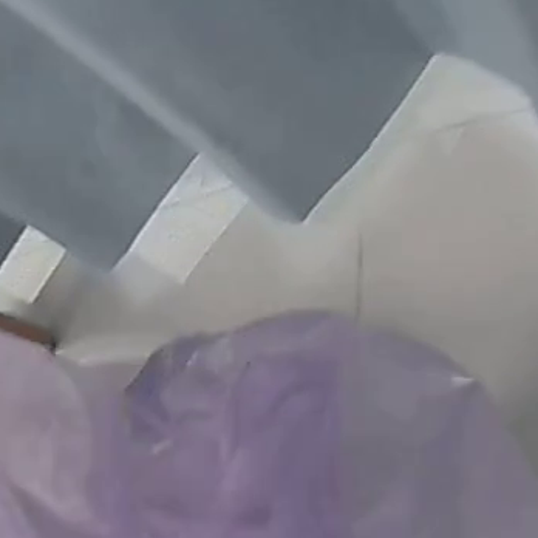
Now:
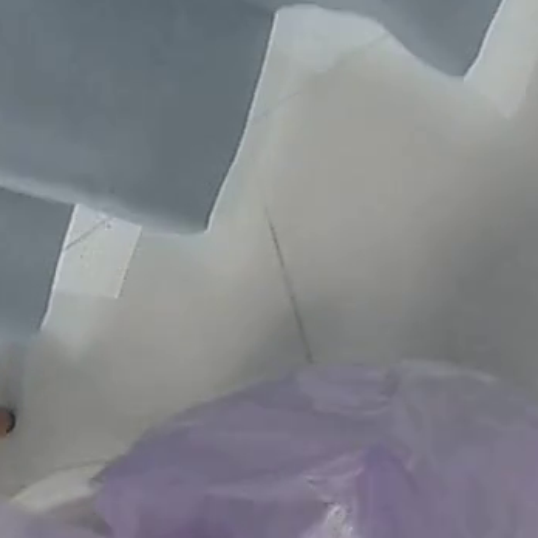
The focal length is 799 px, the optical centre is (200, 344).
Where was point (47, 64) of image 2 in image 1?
[224, 17]
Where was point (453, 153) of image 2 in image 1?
out of view
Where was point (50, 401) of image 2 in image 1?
[95, 340]
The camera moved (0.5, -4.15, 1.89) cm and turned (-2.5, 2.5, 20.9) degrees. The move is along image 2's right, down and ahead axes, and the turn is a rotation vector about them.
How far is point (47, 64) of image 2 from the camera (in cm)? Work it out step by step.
Same point in image 1: (224, 17)
Lens distortion: too large to triangulate
Estimated depth ≈ 36.8 cm
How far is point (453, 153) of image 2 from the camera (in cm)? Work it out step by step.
Same point in image 1: out of view, so can't triangulate
Estimated depth ≈ 41.7 cm
